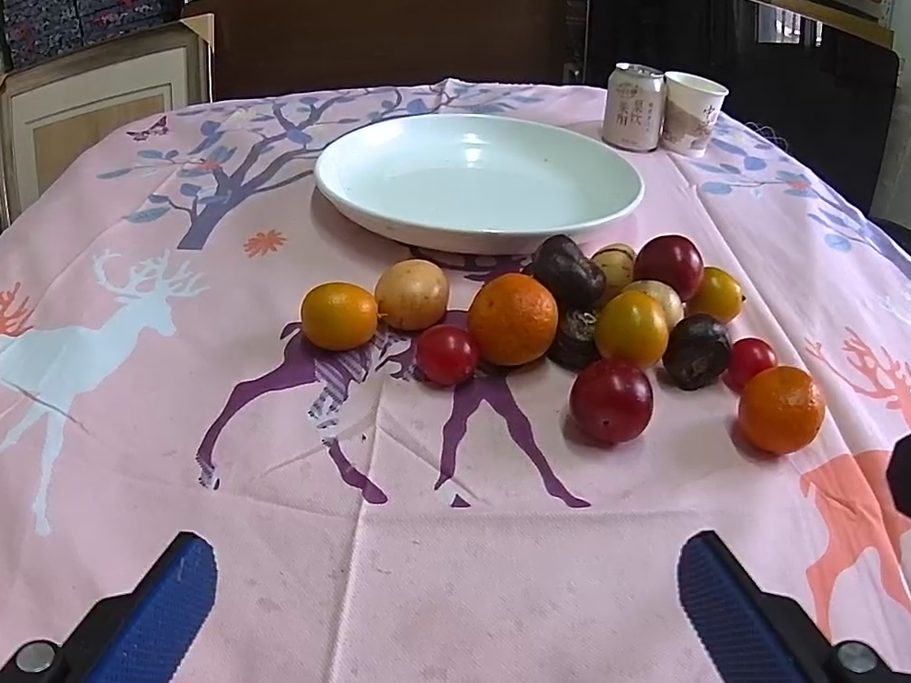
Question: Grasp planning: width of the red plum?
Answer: Somewhere near 3.9 centimetres.

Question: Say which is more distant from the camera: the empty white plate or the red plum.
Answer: Farther: the empty white plate

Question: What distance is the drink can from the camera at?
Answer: Close to 52.3 centimetres.

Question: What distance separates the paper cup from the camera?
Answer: 51.4 centimetres or so.

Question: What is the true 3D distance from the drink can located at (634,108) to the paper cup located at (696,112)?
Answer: 7.0 centimetres

